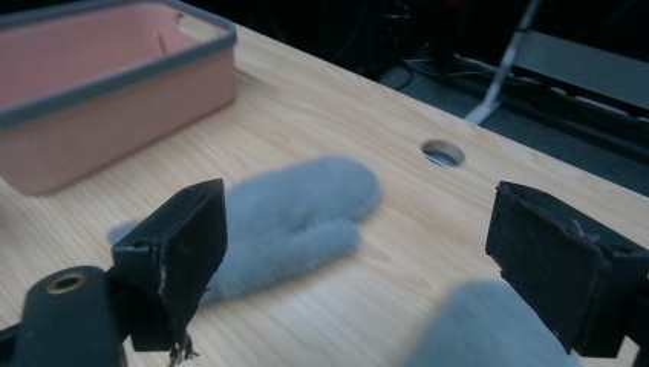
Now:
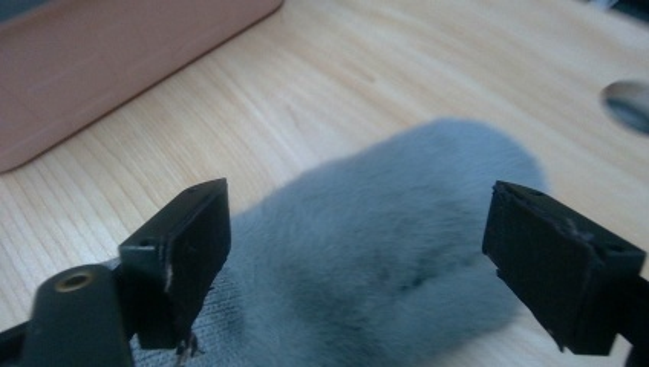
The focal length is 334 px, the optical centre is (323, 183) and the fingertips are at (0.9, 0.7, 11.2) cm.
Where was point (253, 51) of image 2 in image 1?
[215, 126]
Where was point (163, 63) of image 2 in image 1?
[157, 130]
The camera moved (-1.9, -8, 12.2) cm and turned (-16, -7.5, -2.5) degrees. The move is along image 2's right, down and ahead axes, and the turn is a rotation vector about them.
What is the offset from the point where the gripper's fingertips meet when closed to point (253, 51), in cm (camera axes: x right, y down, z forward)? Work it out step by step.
Match in image 1: (215, 126)
Lens distortion: small
Without the rotation = (215, 126) rotated by (16, 7.5, 2.5) degrees = (259, 22)
Disparity in y = 22 - 51 = -29 px
Pixels from centre = 22 - 183 = -161 px
Depth = (focal length · move down - pixels from centre · move ahead) / disparity = (334 · (-8) - (-161) · 12.2) / (-29) = (-2672 - (-1964.2)) / (-29) = -707.8 / (-29) = 24.4 cm
Right of the camera = (x - centre x) · depth / focal length = (253 - 323) · 24.4 / 334 = -5.1 cm
Down from the camera = (y - centre y) · depth / focal length = (51 - 183) · 24.4 / 334 = -9.6 cm
From the fingertips = (right, down, depth) - fingertips = (-5.1, -9.6, 24.4) - (0.9, 0.7, 11.2) = (-6.0, -10.3, 13.2) cm
Between the fingers? no
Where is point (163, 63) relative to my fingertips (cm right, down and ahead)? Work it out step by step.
Match in image 1: (157, 130)
Lens distortion: small
Without the rotation = (157, 130) rotated by (16, 7.5, 2.5) degrees = (201, 26)
Disparity in x = 201 - 163 = 38 px
Pixels from centre = 201 - 323 = -122 px
Depth = (focal length · move right - pixels from centre · move ahead) / disparity = (334 · (-1.9) - (-122) · 12.2) / 38 = (-634.6 - (-1488.4)) / 38 = 853.8 / 38 = 22.5 cm
Right of the camera = (x - centre x) · depth / focal length = (163 - 323) · 22.5 / 334 = -10.8 cm
Down from the camera = (y - centre y) · depth / focal length = (63 - 183) · 22.5 / 334 = -8.1 cm
From the fingertips = (right, down, depth) - fingertips = (-10.8, -8.1, 22.5) - (0.9, 0.7, 11.2) = (-11.7, -8.8, 11.3) cm
Between the fingers? no
